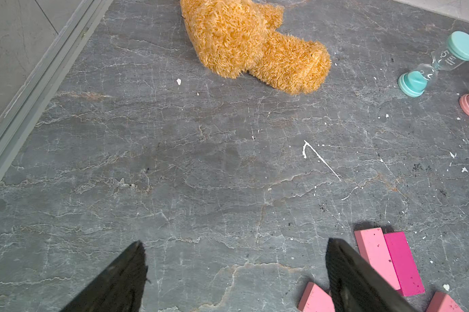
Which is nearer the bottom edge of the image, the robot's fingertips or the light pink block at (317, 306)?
The light pink block at (317, 306) is closer to the bottom edge than the robot's fingertips.

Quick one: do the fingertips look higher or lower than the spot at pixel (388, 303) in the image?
In the image, the fingertips appear higher than the spot at pixel (388, 303).

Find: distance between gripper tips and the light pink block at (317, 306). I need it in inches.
Looks like 8.0 inches.

